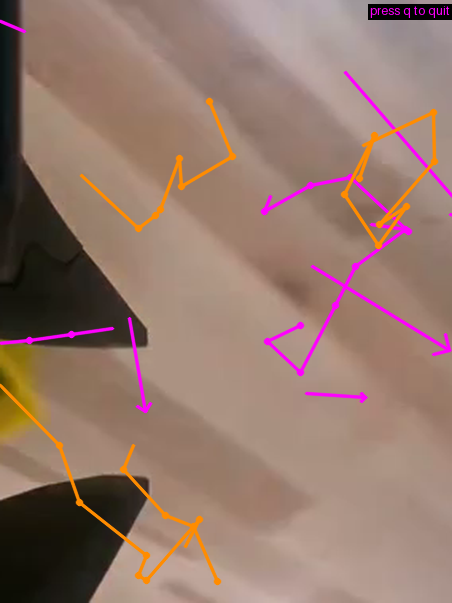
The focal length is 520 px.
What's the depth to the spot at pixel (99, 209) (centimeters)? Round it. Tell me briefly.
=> Somewhere near 26cm.
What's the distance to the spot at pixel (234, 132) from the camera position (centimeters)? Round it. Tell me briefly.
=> Maybe 25cm.
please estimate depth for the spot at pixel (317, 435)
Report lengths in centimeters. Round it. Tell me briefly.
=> Around 32cm.
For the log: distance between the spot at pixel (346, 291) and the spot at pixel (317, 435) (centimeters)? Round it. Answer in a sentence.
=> It's about 10cm.
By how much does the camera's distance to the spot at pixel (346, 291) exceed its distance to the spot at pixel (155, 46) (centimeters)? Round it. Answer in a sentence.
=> The spot at pixel (346, 291) is 5cm farther back.
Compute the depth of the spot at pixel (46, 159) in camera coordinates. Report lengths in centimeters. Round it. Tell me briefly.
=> About 25cm from the camera.
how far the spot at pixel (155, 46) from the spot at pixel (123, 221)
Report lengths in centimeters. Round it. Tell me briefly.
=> About 8cm.
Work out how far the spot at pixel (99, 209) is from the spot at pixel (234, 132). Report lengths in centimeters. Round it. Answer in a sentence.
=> I'd say 7cm.
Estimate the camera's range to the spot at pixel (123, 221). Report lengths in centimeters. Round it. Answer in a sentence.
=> It's 26cm away.
